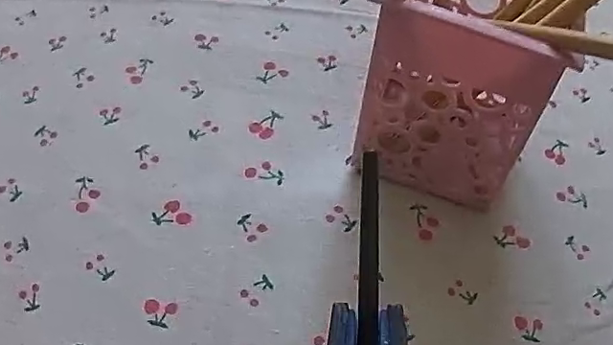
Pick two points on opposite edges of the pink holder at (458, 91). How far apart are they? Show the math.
Actual size ≈ 6.8 cm
Edge pixels: (375, 32), (550, 95)
Size in pixels = √((550 - 375)² + (95 - 32)²) = 186 px
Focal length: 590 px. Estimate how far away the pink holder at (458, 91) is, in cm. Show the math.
Distance = focal length · actual size / size in pixels = 590 · 6.8 / 186 = 21.6 cm
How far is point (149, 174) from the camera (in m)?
0.252
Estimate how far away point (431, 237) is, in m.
0.262
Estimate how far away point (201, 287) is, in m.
0.227
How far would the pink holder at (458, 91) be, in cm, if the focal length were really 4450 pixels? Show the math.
Distance = focal length · actual size / size in pixels = 4450 · 6.8 / 186 = 162.7 cm
